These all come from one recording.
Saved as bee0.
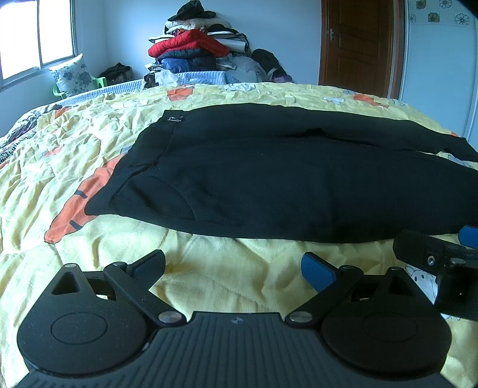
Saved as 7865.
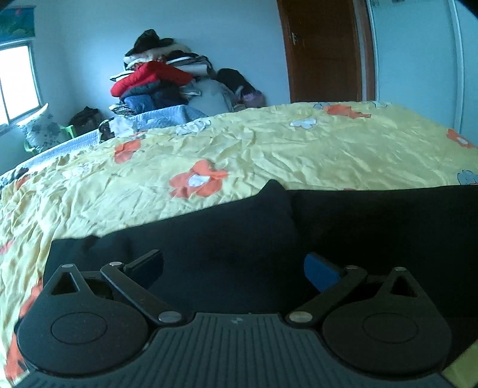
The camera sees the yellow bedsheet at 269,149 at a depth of 360 millimetres.
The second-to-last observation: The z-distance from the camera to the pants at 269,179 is 214 millimetres.
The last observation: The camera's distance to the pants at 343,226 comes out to 181 millimetres.
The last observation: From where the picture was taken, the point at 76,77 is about 1885 millimetres away.
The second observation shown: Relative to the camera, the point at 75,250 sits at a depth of 192 millimetres.
